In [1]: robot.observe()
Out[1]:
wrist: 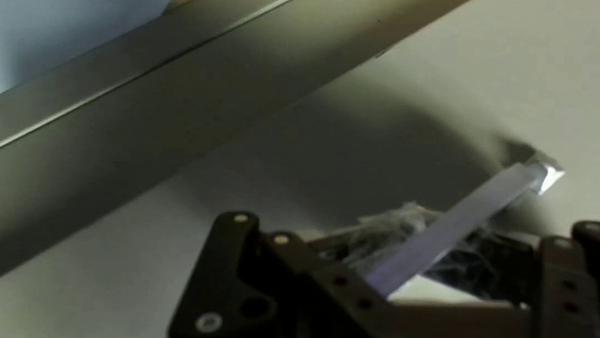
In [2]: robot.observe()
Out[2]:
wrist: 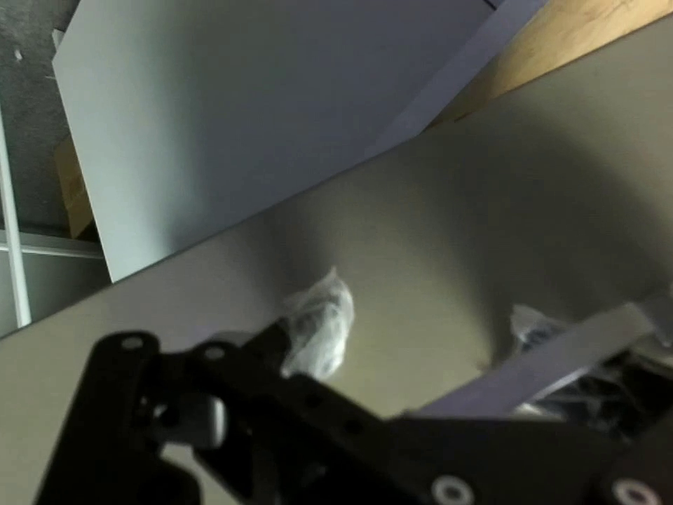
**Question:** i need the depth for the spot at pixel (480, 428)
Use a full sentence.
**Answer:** Along the camera's viewing axis, the spot at pixel (480, 428) is 9 centimetres out.

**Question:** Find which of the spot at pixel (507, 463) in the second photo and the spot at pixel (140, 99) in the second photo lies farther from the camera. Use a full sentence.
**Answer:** Of the pair the spot at pixel (507, 463) in the second photo and the spot at pixel (140, 99) in the second photo, the one farther out is the spot at pixel (140, 99) in the second photo.

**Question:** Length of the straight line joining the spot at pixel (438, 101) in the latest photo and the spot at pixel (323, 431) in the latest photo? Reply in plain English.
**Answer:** Straight-line distance, the spot at pixel (438, 101) in the latest photo to the spot at pixel (323, 431) in the latest photo: 34 centimetres.

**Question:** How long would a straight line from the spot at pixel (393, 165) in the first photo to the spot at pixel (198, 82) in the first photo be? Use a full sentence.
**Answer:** As the crow flies, the spot at pixel (393, 165) in the first photo to the spot at pixel (198, 82) in the first photo is 13 centimetres.

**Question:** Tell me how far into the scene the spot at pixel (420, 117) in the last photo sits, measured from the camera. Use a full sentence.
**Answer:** Seen from the camera, the spot at pixel (420, 117) in the last photo lies at a depth of 39 centimetres.

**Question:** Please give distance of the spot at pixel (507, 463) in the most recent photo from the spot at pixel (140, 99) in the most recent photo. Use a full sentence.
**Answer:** The spot at pixel (507, 463) in the most recent photo and the spot at pixel (140, 99) in the most recent photo sit about 65 centimetres from each other.

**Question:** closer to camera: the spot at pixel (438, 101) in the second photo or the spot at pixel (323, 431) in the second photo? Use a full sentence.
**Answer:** Of the spot at pixel (438, 101) in the second photo and the spot at pixel (323, 431) in the second photo, the shallower in depth is the spot at pixel (323, 431) in the second photo.

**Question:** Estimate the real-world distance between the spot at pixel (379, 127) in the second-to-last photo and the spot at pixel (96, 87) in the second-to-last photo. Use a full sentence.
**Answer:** The spot at pixel (379, 127) in the second-to-last photo and the spot at pixel (96, 87) in the second-to-last photo sit about 17 centimetres from each other.

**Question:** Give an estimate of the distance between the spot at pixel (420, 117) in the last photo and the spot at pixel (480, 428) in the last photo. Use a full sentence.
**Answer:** The direct distance between the spot at pixel (420, 117) in the last photo and the spot at pixel (480, 428) in the last photo works out to 33 centimetres.

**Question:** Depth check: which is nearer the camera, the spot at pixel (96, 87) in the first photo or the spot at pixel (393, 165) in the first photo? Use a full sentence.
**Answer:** Between the spot at pixel (96, 87) in the first photo and the spot at pixel (393, 165) in the first photo, the lens is nearest to the spot at pixel (393, 165) in the first photo.

